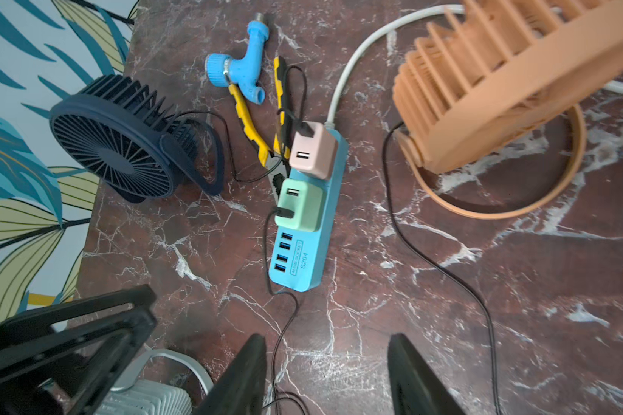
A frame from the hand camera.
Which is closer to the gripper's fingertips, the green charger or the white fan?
The green charger
